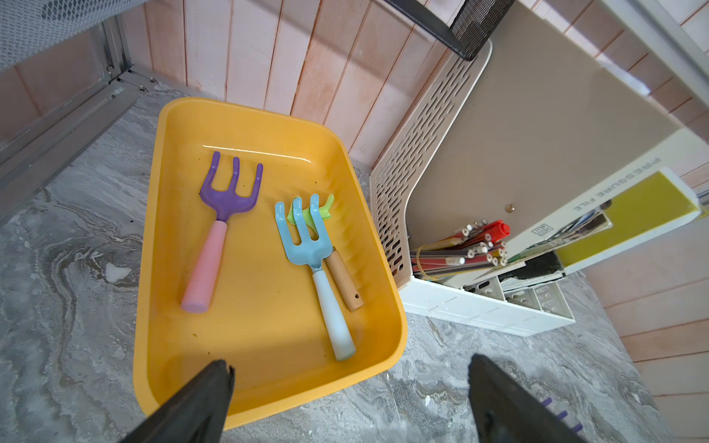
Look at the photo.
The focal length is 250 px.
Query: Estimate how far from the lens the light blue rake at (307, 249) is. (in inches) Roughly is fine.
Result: 13 inches
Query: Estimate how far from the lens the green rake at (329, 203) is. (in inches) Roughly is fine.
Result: 15 inches
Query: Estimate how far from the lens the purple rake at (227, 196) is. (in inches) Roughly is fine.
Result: 13 inches
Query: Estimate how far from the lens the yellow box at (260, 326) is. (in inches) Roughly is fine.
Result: 11 inches
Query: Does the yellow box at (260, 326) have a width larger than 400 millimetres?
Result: no
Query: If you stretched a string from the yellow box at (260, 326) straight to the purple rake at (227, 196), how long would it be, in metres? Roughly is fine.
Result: 0.17 metres
